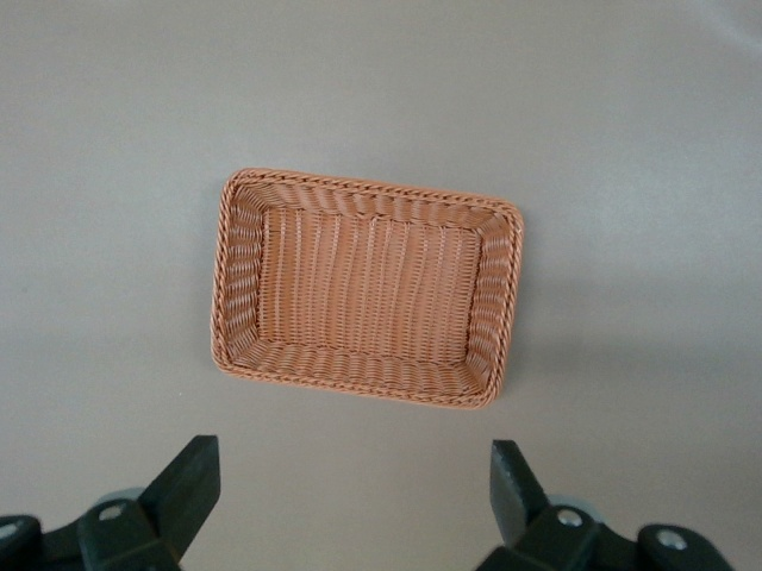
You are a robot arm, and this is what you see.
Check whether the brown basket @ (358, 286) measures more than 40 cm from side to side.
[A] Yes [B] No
[B] No
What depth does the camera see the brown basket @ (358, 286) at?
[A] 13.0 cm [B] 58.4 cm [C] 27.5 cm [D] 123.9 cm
[B] 58.4 cm
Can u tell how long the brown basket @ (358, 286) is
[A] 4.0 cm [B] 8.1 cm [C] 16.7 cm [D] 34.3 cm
[D] 34.3 cm
